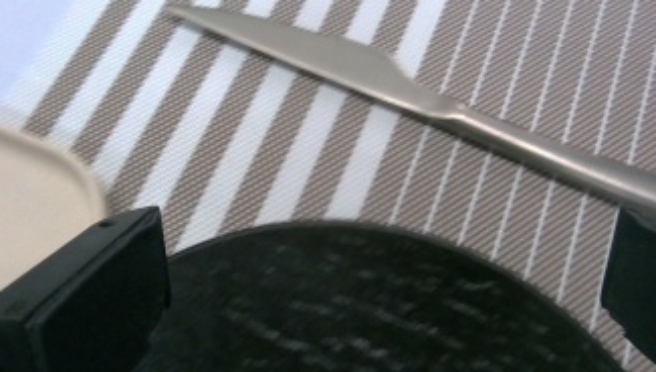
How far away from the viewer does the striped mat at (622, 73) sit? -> 175 mm
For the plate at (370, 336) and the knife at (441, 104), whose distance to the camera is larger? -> the knife
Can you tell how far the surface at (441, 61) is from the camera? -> 179 mm
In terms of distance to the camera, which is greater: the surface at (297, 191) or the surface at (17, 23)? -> the surface at (17, 23)
